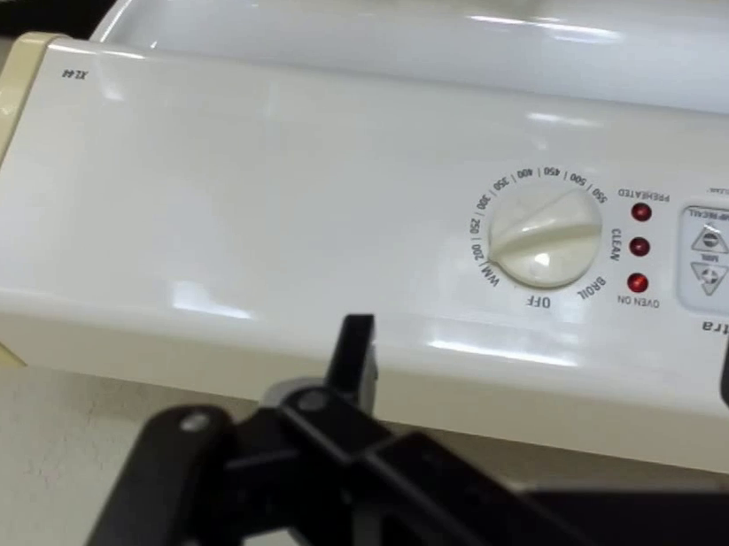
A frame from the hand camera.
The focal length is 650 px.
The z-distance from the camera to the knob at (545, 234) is 11.7in.
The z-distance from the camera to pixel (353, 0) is 18.2in.
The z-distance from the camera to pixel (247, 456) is 4.4in.
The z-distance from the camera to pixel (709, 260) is 11.4in.
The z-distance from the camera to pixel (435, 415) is 13.1in.
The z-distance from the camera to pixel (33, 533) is 22.0in.
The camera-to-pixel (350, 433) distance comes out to 4.2in.
